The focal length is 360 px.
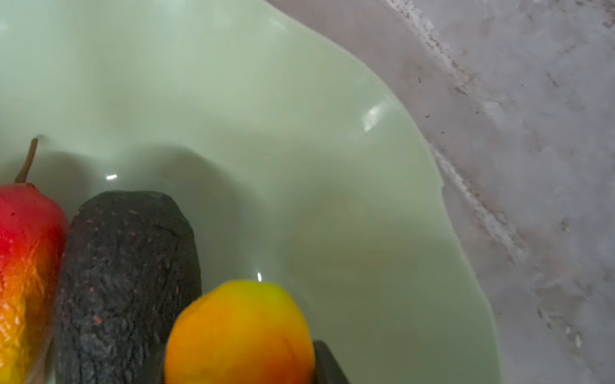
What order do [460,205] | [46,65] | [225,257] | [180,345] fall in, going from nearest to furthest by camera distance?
[180,345]
[46,65]
[225,257]
[460,205]

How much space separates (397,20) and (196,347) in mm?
164

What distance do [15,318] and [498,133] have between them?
20.8cm

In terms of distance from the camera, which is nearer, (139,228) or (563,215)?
(139,228)

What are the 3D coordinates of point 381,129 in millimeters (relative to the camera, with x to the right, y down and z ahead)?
(21, -18, 114)

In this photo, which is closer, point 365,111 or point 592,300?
point 365,111

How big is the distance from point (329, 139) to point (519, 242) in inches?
4.40

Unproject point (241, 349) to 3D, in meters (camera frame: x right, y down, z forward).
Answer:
(-0.015, 0.031, 0.079)

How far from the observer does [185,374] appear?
0.255 feet

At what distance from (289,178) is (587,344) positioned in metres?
0.151

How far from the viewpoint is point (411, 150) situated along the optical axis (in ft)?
0.367

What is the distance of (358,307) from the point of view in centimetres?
13.7

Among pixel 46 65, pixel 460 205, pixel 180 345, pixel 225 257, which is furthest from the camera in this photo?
pixel 460 205

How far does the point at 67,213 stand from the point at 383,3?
0.565 ft

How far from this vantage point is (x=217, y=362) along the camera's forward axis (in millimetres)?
77

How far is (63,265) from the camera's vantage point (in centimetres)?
10.4

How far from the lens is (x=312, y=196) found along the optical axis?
139 mm

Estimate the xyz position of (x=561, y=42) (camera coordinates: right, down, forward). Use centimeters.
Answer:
(12.1, -7.0, 19.7)

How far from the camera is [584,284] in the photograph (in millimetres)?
192

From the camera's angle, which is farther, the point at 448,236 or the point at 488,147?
the point at 488,147

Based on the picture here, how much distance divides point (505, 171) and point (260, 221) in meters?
0.117

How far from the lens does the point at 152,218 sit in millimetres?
112

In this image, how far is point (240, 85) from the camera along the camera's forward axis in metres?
0.120
